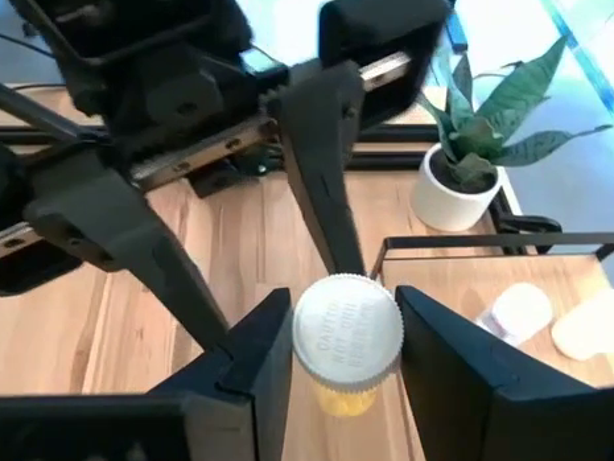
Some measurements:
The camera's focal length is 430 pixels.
For this photo, is the surface at x=456, y=107 or the surface at x=589, y=111 closer to the camera?
A: the surface at x=589, y=111
B: the surface at x=456, y=107
B
Of the surface at x=462, y=250 and the surface at x=527, y=24, which lies nearer to the camera?
A: the surface at x=527, y=24
B: the surface at x=462, y=250
B
The surface at x=227, y=160 or the surface at x=592, y=56: which one is farther away from the camera?
A: the surface at x=227, y=160
B: the surface at x=592, y=56
B
The surface at x=461, y=120 is how far from the camera?
A: 0.921 metres
B: 1.809 metres
C: 0.469 metres
C
